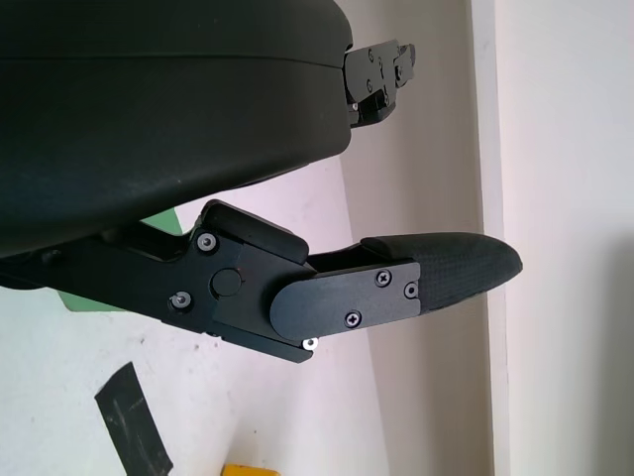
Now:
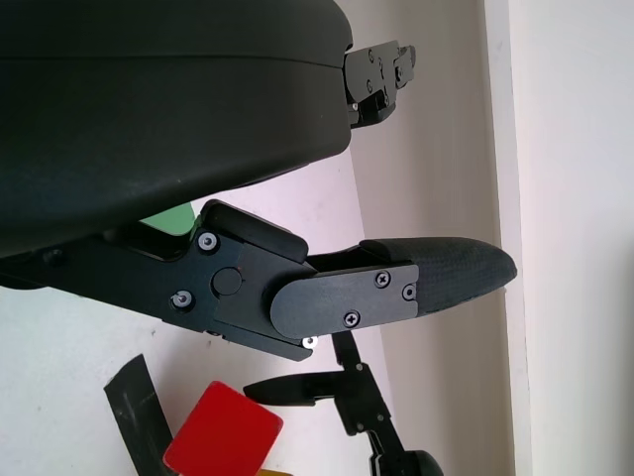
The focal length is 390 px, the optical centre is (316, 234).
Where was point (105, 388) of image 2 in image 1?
[96, 396]
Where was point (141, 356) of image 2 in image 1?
[130, 364]
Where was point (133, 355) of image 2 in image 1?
[122, 363]
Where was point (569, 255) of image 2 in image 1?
[548, 257]
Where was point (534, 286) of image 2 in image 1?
[515, 286]
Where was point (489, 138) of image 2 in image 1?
[474, 143]
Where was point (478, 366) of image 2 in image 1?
[461, 363]
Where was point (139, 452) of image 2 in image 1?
[129, 456]
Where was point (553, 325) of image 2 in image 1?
[532, 324]
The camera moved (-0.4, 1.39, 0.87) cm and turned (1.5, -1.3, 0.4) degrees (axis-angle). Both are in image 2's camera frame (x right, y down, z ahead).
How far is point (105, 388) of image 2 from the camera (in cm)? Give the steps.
In image 1: (96, 396)
Lens distortion: small
Without the rotation = (96, 396) rotated by (-1.5, 1.3, -0.4) degrees = (106, 408)
Shift in y = 408 - 388 = 20 px
Pixels from centre = 408 - 234 = 174 px
Depth = (focal length * move down - pixels from centre * move ahead) / shift = (390 * 1.39 - 174 * 0.87) / 20 = (542.1 - 151.38) / 20 = 390.72 / 20 = 19.5 cm
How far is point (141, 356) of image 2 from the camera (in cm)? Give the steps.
In image 1: (130, 364)
Lens distortion: small
Without the rotation = (130, 364) rotated by (-1.5, 1.3, -0.4) degrees = (140, 375)
Shift in y = 375 - 356 = 19 px
Pixels from centre = 375 - 234 = 141 px
Depth = (focal length * move down - pixels from centre * move ahead) / shift = (390 * 1.39 - 141 * 0.87) / 19 = (542.1 - 122.67) / 19 = 419.43 / 19 = 22.1 cm
